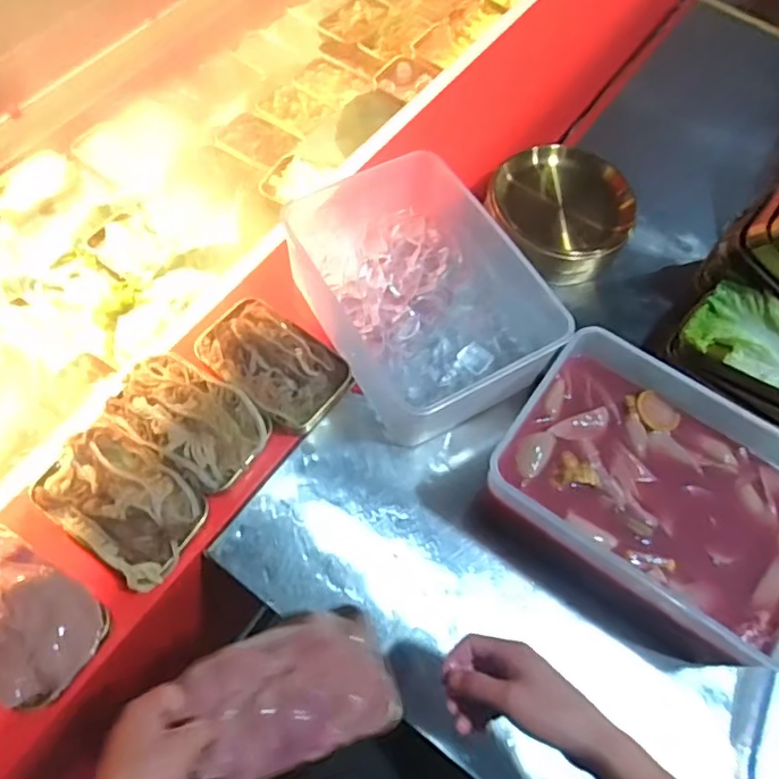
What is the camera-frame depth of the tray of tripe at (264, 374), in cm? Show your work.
Edge pixels: (220, 318), (329, 409)
Physical size parallel to the image plane ≈ 16.9 cm
Size in pixels = √((329 - 220)² + (409 - 318)²) = 142 px
Focal length ≈ 630 px
Distance = focal length × physical size / size in pixels = 630 × 16.9 / 142 = 75.0 cm
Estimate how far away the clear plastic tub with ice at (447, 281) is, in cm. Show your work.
Edge pixels: (356, 173), (496, 403)
Physical size parallel to the image plane ≈ 32.8 cm
Size in pixels = √((496 - 356)² + (403 - 173)²) = 269 px
Distance = focal length × physical size / size in pixels = 630 × 32.8 / 269 = 76.8 cm
